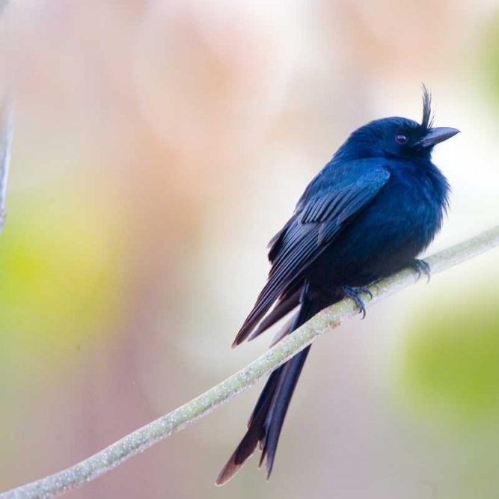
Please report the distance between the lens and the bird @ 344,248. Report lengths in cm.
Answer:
62.5 centimeters.
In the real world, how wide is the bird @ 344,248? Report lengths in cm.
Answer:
8.3 centimeters.
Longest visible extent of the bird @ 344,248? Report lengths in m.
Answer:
0.245 meters.
